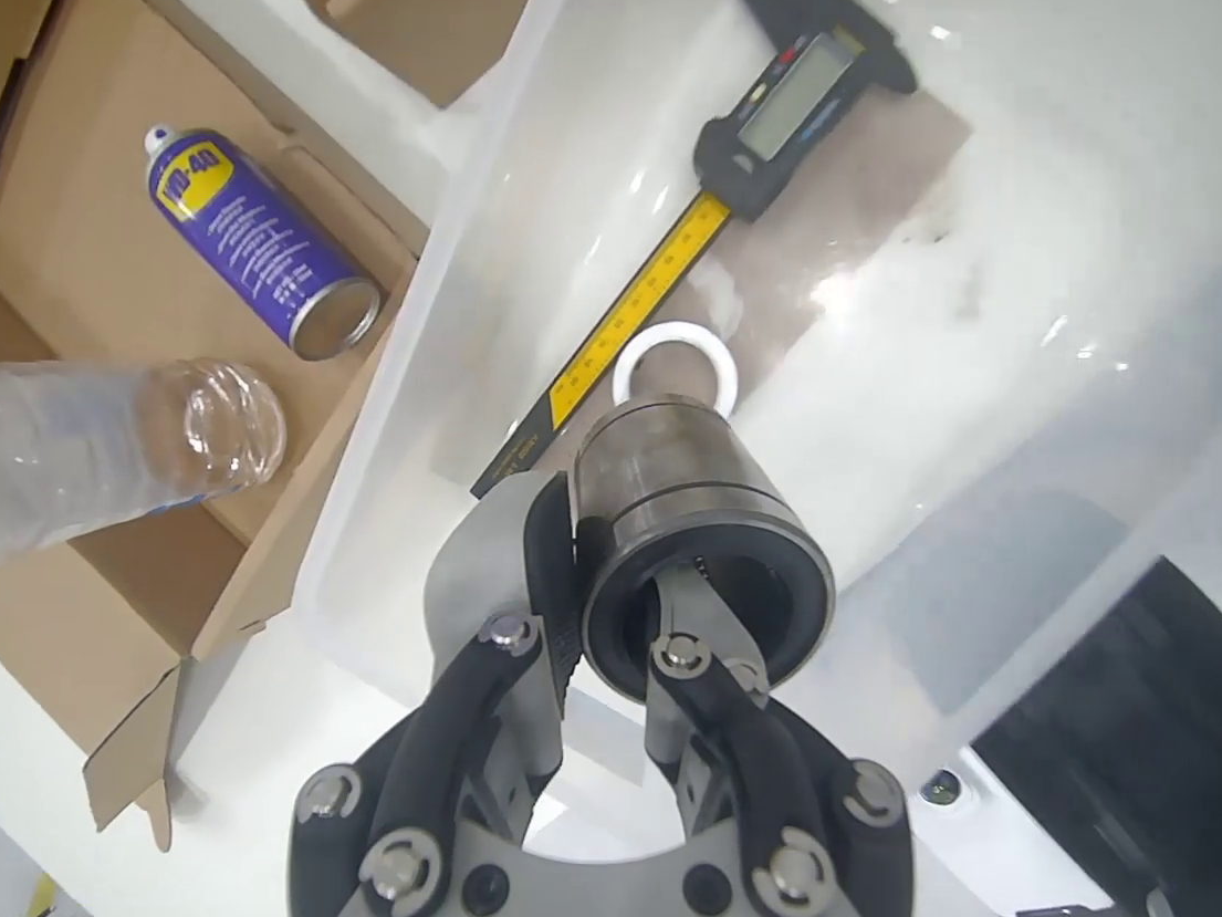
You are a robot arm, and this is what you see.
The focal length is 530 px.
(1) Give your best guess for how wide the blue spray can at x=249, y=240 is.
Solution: 4.3 cm
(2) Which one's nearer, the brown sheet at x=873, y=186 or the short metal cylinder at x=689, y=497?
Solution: the short metal cylinder
